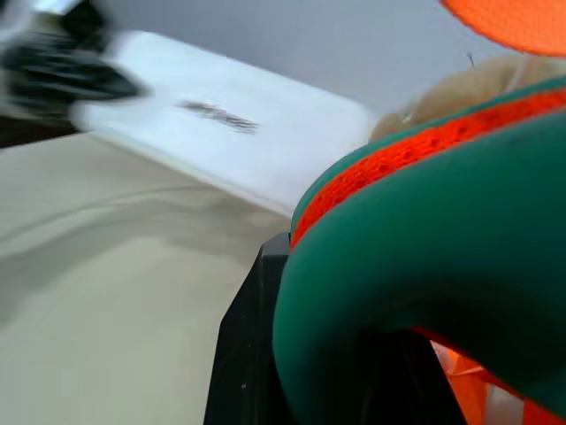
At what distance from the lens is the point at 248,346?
58 millimetres

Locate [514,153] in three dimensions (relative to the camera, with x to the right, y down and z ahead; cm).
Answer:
(3.3, -0.8, 4.8)

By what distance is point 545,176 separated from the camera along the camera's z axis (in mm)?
47

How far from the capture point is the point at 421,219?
53 millimetres

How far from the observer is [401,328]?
0.211ft

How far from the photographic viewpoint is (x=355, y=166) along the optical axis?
64 mm

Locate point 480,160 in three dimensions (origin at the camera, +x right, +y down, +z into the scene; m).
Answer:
(0.030, -0.007, 0.050)

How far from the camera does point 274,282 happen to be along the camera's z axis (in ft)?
0.22

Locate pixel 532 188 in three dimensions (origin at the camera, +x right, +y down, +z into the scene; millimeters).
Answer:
(35, -3, 47)

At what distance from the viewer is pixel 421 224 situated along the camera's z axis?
0.174 ft

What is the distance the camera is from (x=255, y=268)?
0.232 feet

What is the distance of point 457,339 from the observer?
6.4 centimetres
